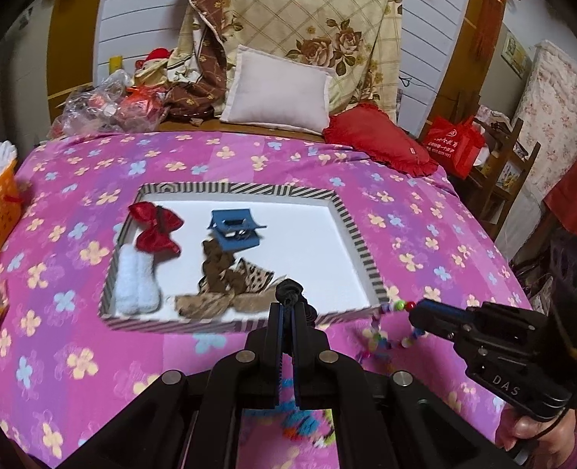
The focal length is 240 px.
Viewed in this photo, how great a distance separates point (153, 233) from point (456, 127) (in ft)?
4.690

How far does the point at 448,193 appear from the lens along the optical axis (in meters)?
0.693

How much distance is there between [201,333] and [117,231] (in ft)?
0.689

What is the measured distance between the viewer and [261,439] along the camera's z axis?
0.157 metres

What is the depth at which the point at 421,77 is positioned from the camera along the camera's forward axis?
907 mm

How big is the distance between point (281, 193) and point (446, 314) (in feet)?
1.015

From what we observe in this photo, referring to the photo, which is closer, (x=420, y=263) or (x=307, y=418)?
(x=307, y=418)

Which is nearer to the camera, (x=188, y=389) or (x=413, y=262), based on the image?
(x=188, y=389)

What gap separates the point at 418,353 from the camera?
0.251 metres

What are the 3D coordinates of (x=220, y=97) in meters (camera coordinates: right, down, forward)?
(-0.241, -0.494, 0.728)

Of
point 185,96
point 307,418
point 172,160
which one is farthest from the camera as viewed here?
point 185,96

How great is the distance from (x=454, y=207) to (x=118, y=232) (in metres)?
0.847

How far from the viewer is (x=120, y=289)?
7.53 inches

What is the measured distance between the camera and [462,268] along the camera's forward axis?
402 mm

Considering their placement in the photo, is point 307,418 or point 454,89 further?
point 454,89

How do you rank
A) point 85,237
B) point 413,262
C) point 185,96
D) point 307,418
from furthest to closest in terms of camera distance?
point 185,96 > point 413,262 > point 85,237 > point 307,418

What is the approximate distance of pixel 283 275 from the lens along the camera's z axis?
30.1 centimetres

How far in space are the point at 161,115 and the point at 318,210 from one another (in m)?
0.673

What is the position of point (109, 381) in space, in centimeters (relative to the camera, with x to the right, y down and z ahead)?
(-18.3, 14.5, 15.4)

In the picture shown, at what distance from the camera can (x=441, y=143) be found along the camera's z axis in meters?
1.028

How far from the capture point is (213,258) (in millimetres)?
264

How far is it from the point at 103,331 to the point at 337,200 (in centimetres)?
39.3

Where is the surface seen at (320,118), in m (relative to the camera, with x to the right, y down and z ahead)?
(0.119, -0.439, 0.818)
